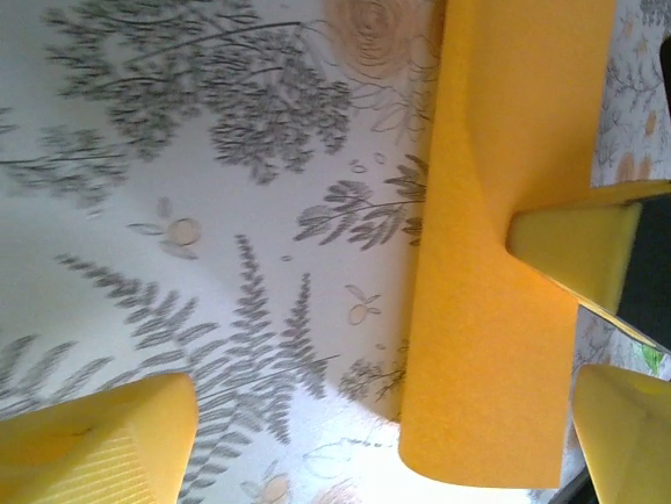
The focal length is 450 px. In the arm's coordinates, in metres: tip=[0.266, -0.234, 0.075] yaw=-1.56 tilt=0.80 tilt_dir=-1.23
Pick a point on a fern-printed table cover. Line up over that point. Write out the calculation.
Fern-printed table cover: pixel (217, 108)
Where the gripper would land: (243, 310)
Offset right in the image ≈ -0.004 m
Offset up in the image ≈ 0.059 m
Image right, in the arm's axes = (cos(yaw), sin(yaw)) = (cos(-1.56), sin(-1.56)) = (0.011, -1.000)
Image up, in the arm's axes = (-sin(yaw), cos(yaw)) = (1.000, 0.011)
Move = offset right * image right + offset up * image up = -0.004 * (0.011, -1.000) + 0.059 * (1.000, 0.011) = (0.059, 0.005) m
New position = tip + move = (0.266, -0.234) + (0.059, 0.005) = (0.325, -0.229) m
Distance to move = sqrt(0.059^2 + 0.005^2) = 0.059 m
Lined up to begin with (within 0.02 m)? 0.059 >= 0.02, so no
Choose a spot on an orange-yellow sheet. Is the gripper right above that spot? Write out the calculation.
Orange-yellow sheet: pixel (529, 13)
Where the gripper would land: (243, 310)
Offset right in the image ≈ 0.086 m
Offset up in the image ≈ 0.088 m
Image right, in the arm's axes = (cos(yaw), sin(yaw)) = (cos(-1.56), sin(-1.56)) = (0.011, -1.000)
Image up, in the arm's axes = (-sin(yaw), cos(yaw)) = (1.000, 0.011)
Move = offset right * image right + offset up * image up = 0.086 * (0.011, -1.000) + 0.088 * (1.000, 0.011) = (0.089, -0.085) m
New position = tip + move = (0.266, -0.234) + (0.089, -0.085) = (0.355, -0.319) m
Distance to move = sqrt(0.089^2 + (-0.085)^2) = 0.123 m
Lined up (within 0.02 m)? 0.123 >= 0.02, so no
